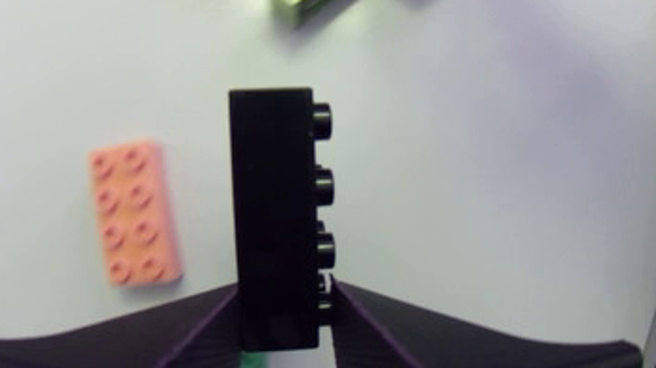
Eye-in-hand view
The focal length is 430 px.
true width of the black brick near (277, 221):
2.3 cm
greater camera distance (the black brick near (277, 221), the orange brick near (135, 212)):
The orange brick
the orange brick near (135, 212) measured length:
6.2 cm
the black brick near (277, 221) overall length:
7.3 cm
